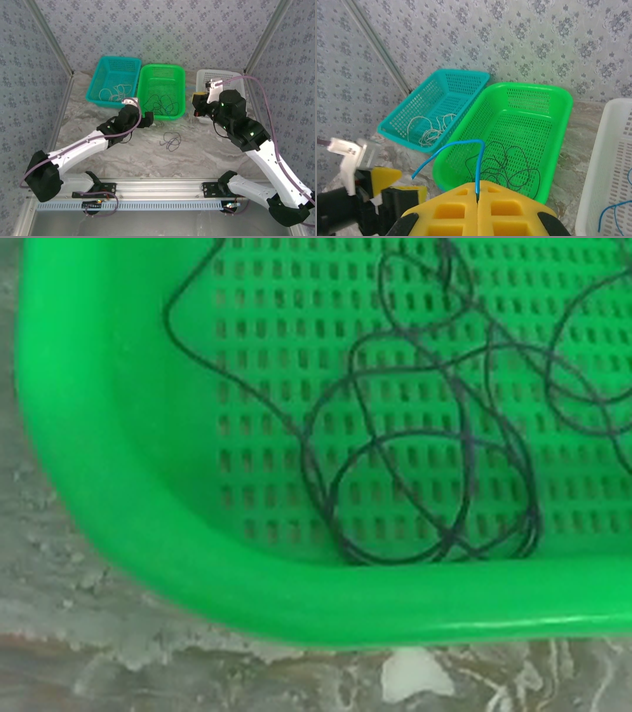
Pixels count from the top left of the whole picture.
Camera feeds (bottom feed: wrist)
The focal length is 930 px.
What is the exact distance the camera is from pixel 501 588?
184 millimetres

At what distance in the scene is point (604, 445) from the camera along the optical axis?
1.011 feet

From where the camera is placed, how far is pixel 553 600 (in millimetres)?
184

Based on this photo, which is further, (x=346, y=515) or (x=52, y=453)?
(x=346, y=515)

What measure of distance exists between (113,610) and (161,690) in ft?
0.085

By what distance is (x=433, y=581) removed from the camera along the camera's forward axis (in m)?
0.183

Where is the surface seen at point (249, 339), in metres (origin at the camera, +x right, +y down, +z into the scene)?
(-0.021, -0.044, 0.300)

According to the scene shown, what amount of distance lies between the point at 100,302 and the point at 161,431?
8.5 cm

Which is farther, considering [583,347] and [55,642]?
[583,347]

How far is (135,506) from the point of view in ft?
0.585

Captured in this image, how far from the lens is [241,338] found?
0.985 feet

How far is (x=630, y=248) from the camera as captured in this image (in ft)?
1.134

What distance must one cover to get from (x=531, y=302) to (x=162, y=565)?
201mm

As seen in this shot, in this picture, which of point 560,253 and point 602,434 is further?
point 560,253

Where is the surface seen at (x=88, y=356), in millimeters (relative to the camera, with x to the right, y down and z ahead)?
(-46, -24, 188)

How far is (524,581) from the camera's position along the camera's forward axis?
18.6cm

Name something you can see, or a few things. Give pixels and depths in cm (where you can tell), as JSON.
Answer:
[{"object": "black cable", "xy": [463, 386]}, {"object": "green basket", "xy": [76, 304], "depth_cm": 19.1}]

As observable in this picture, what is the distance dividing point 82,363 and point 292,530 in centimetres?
10.8
